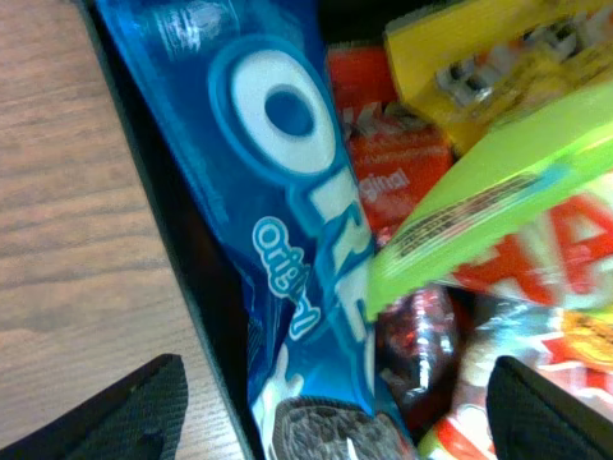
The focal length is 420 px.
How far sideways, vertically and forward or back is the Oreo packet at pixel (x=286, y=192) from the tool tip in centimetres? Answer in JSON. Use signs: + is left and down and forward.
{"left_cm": 1.0, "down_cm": -3.8, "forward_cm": 1.9}
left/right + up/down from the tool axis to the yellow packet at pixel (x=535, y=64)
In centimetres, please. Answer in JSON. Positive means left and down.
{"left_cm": -7.1, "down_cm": -6.1}
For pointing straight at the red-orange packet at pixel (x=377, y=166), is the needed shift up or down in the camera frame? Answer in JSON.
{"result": "up"}
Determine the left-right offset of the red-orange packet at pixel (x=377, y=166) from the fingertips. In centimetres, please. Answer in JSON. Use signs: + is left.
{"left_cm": -1.6}
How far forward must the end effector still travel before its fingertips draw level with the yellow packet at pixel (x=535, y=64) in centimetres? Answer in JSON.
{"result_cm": 8.4}
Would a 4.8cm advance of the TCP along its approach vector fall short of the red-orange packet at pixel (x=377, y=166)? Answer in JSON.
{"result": true}
